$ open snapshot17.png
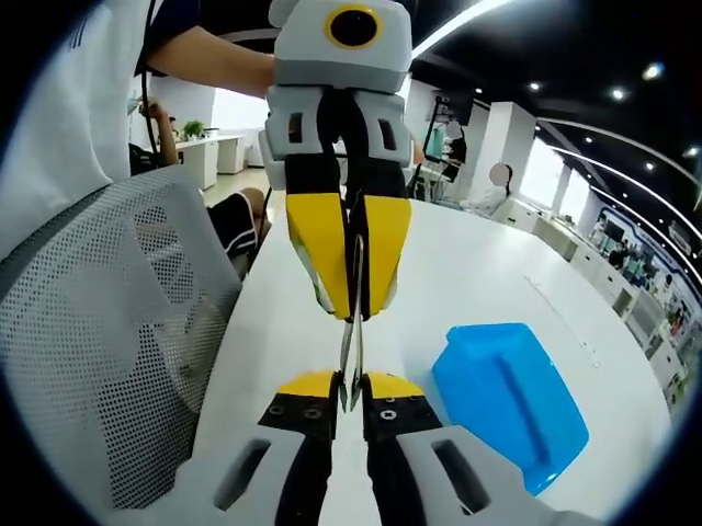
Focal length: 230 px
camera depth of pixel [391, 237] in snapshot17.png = 3.5 inches
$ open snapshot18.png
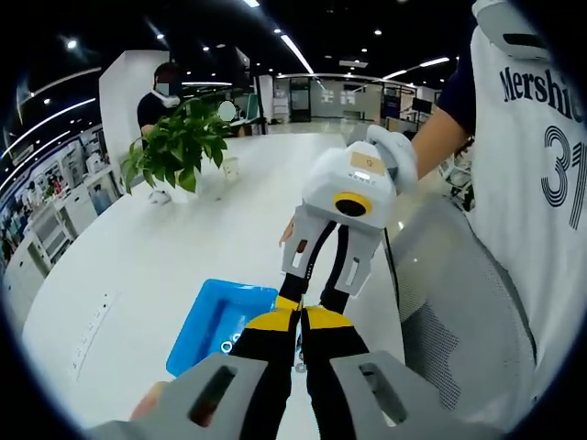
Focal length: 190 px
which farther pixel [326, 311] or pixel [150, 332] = pixel [150, 332]
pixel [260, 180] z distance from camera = 28.3 inches
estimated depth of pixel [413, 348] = 9.0 inches
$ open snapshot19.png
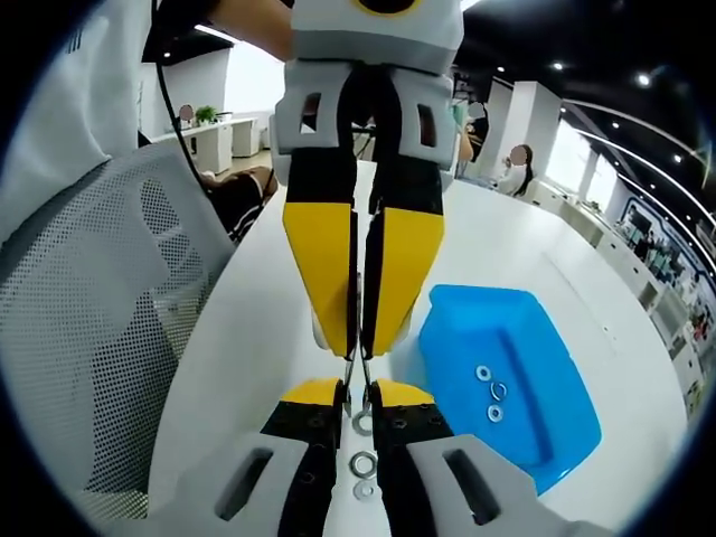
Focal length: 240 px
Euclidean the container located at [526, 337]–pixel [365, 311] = 7.9 inches
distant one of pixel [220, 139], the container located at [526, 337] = pixel [220, 139]
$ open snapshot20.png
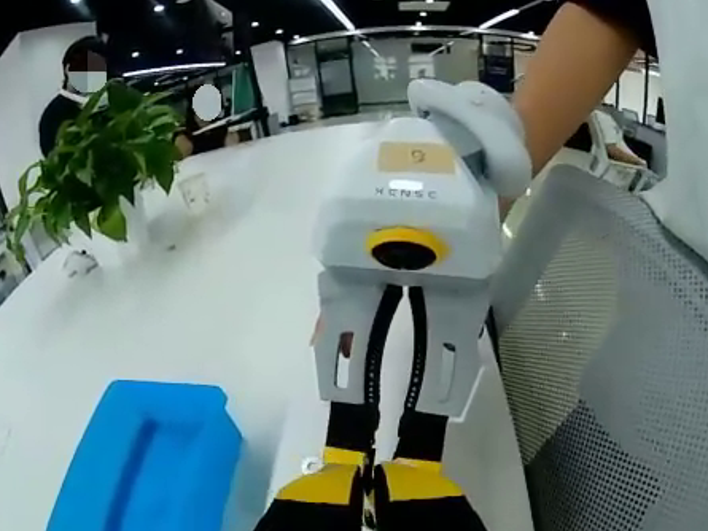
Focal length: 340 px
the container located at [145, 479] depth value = 7.3 inches
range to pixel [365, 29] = 190.9 inches
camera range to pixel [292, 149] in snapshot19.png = 2.8 inches
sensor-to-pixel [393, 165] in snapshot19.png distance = 2.9 inches
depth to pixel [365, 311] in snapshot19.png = 3.0 inches
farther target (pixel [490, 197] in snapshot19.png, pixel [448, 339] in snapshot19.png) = pixel [490, 197] in snapshot19.png
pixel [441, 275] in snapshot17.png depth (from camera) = 14.3 inches
